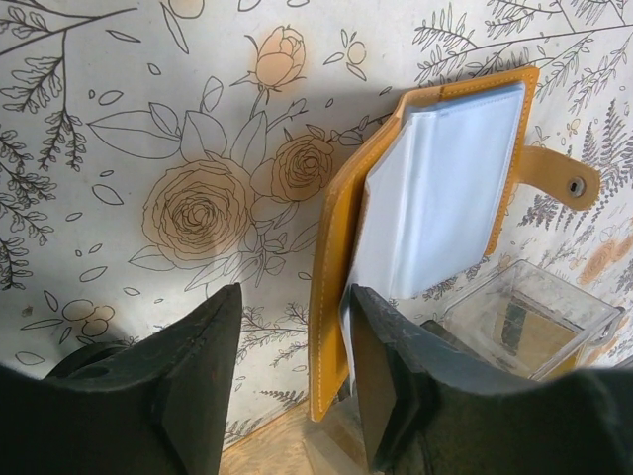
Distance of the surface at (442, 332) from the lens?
25.9 centimeters.

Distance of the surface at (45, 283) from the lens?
12.7 centimeters.

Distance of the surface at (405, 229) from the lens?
19.5 centimeters.

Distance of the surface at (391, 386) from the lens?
8.0 centimeters.

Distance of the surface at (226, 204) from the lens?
14.9 centimeters.

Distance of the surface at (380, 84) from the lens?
15.9 centimeters.

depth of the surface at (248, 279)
17.1 centimeters.

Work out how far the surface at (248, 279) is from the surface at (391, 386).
10.0 centimeters.

